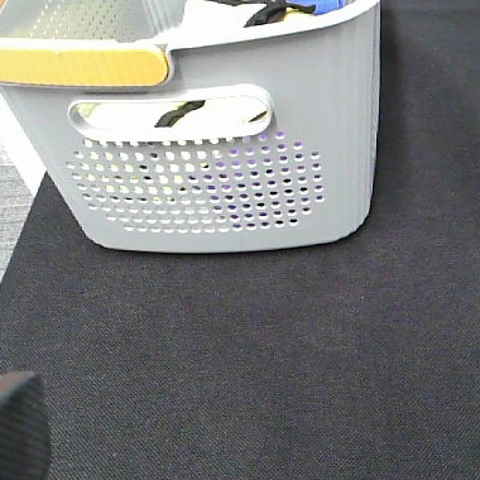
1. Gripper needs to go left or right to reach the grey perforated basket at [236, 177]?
left
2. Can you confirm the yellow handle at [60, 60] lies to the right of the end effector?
No.
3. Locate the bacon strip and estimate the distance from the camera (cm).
Not found.
